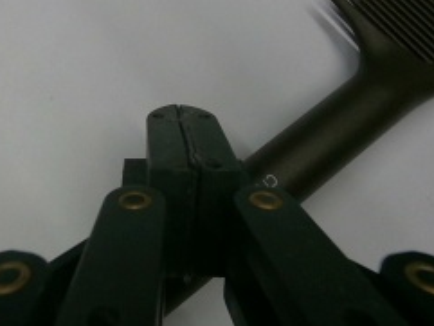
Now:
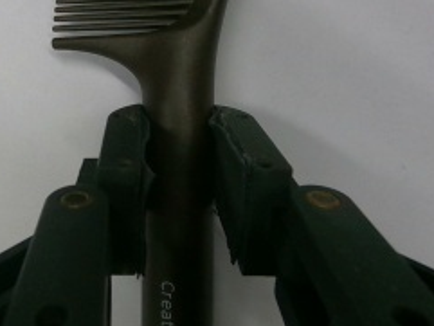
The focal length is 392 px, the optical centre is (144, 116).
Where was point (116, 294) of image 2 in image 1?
hidden
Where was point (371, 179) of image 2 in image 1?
out of view
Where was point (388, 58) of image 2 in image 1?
out of view
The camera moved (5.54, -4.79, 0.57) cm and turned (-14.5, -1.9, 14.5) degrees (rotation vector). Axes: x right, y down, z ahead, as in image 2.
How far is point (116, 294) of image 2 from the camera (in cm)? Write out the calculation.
Match in image 1: hidden, so can't triangulate
Estimated depth ≈ 10.3 cm
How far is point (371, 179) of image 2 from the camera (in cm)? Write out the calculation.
Match in image 1: out of view, so can't triangulate
Estimated depth ≈ 10.8 cm
